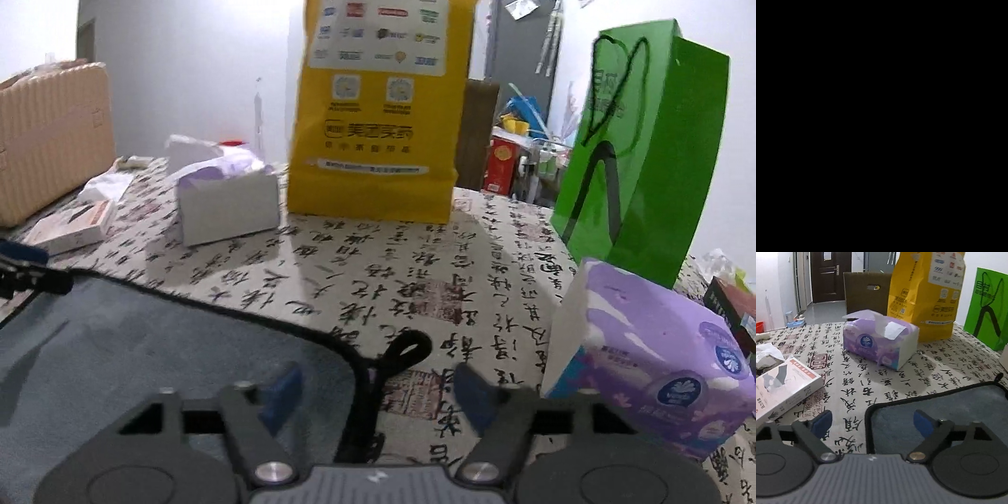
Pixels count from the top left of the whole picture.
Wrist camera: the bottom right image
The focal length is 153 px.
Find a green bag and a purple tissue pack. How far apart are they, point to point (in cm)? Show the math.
Green bag: at (992, 308), depth: about 34.9 cm
Purple tissue pack: at (880, 342), depth: about 25.4 cm
Difference in the image plane: about 41.4 cm
Depth difference = 34.9 - 25.4 = 9.5 cm
Straight-line distance = sqrt(difference in the image plane^2 + depth difference^2) = sqrt(41.4^2 + 9.5^2) = 42.5 cm
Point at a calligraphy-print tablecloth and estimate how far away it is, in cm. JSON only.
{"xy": [866, 369], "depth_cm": 27.6}
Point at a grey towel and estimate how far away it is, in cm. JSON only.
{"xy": [945, 410], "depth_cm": 18.9}
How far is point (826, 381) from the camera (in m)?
0.247
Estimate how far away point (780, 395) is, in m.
0.186
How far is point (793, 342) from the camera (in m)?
0.360
